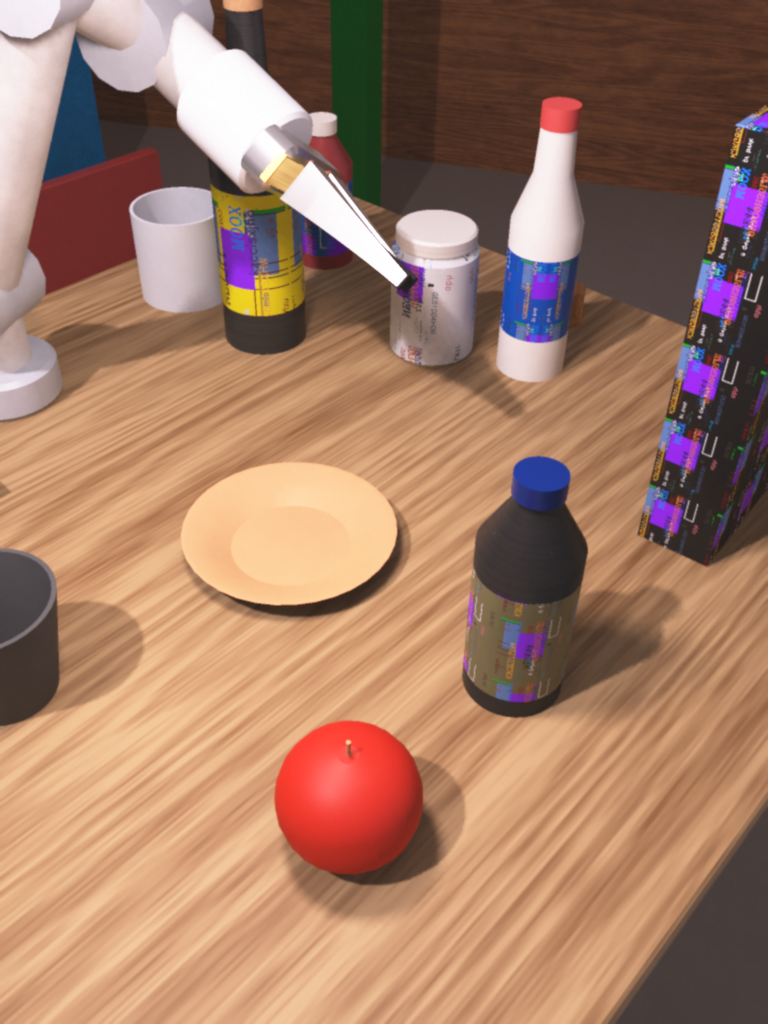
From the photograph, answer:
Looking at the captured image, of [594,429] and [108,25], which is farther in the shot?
[594,429]

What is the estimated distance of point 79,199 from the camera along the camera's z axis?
9.326 ft

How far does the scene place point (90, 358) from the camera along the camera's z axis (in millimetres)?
910

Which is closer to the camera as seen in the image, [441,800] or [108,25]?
[441,800]

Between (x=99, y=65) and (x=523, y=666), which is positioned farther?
(x=99, y=65)

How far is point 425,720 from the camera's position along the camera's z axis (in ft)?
1.99

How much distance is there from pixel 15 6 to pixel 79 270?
8.126ft

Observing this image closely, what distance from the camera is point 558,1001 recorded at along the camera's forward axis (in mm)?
480

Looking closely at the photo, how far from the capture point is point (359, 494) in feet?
2.44

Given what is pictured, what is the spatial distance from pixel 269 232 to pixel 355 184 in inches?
91.70

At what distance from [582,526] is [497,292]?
36.0 cm

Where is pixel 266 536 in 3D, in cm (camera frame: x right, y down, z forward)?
(-8.5, 1.8, 72.4)

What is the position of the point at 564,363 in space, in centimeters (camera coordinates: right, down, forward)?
(16.4, -13.5, 91.5)

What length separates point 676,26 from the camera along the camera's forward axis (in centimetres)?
320.8

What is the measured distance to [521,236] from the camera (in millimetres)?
813

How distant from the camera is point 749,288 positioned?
586 millimetres

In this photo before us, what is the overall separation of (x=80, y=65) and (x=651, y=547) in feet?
9.86
